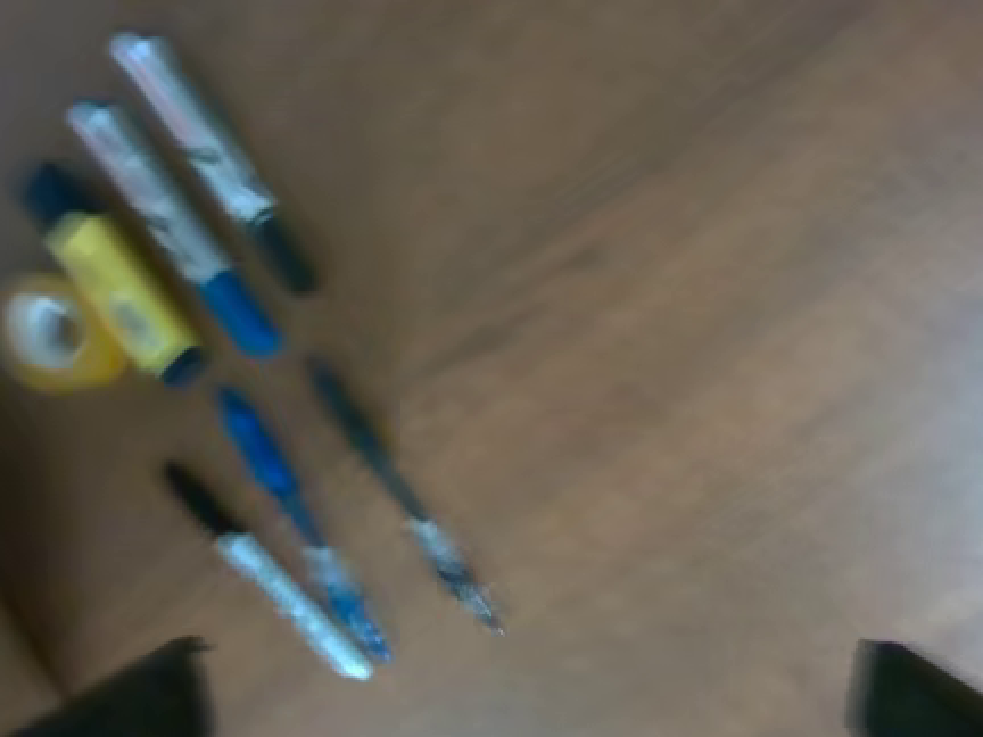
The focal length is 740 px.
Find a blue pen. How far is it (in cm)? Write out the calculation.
Position in the image: (260, 451)
Edges: (225, 390), (379, 661)
Apparent size = sqrt((379 - 225)^2 + (661 - 390)^2) = 312 px
Real size ≈ 14.3 cm
Distance from the camera = focal length * real size / apparent size = 740 * 14.3 / 312 = 33.9 cm
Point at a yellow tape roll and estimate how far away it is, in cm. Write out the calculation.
Position in the image: (62, 355)
Edges: (11, 287), (85, 388)
Apparent size = sqrt((85 - 11)^2 + (388 - 287)^2) = 125 px
Real size ≈ 5.8 cm
Distance from the camera = focal length * real size / apparent size = 740 * 5.8 / 125 = 34.3 cm
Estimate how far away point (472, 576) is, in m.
0.319
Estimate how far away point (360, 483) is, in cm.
32.8
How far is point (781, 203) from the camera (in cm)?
27.2
